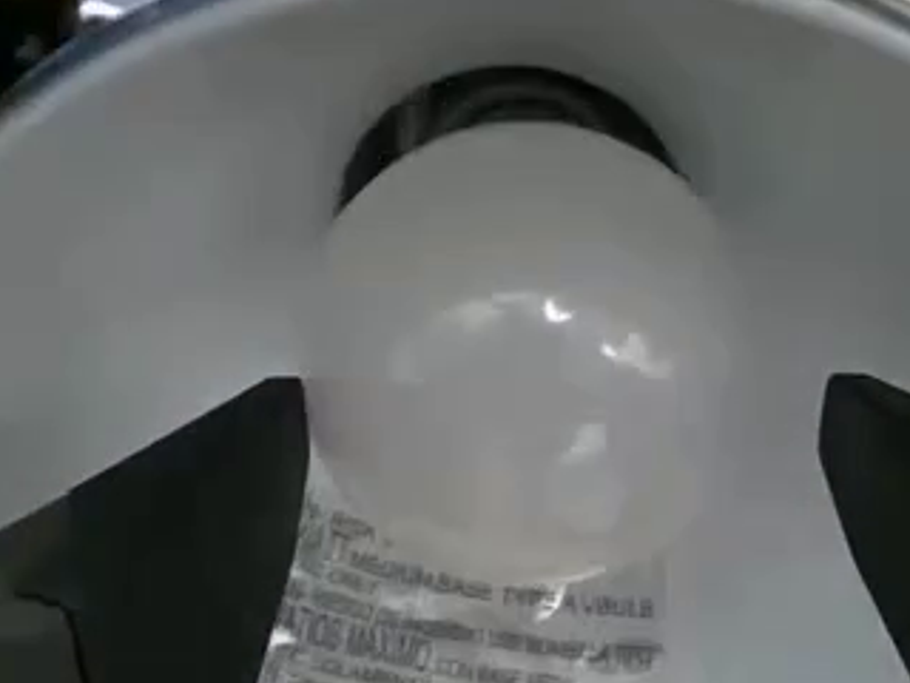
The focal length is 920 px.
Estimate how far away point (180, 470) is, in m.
0.079
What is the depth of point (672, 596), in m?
0.133
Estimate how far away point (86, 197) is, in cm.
10.3
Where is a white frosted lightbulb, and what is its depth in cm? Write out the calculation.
Position in the image: (527, 396)
Opposite edges: (495, 584), (542, 123)
Size in the image = √((542 - 495)² + (584 - 123)²) = 463 px
Real size ≈ 6.3 cm
Distance = focal length · real size / size in the image = 920 · 6.3 / 463 = 12.5 cm
